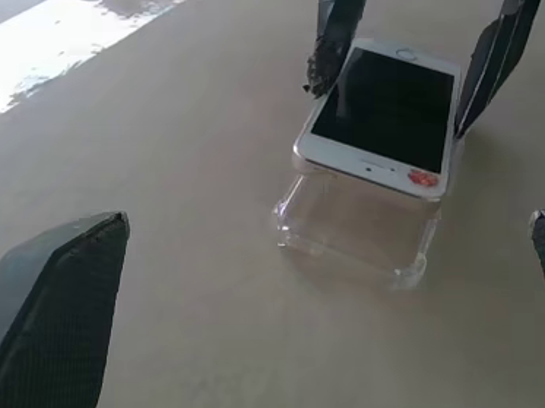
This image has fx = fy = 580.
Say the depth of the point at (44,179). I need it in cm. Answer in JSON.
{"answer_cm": 23.0}

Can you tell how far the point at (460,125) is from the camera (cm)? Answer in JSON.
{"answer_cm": 24.0}

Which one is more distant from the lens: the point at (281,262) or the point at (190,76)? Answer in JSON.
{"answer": "point at (190,76)"}

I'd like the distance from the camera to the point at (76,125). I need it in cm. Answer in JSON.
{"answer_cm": 25.5}

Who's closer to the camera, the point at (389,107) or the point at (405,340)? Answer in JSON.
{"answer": "point at (405,340)"}

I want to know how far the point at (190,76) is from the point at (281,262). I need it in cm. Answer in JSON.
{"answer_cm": 12.5}

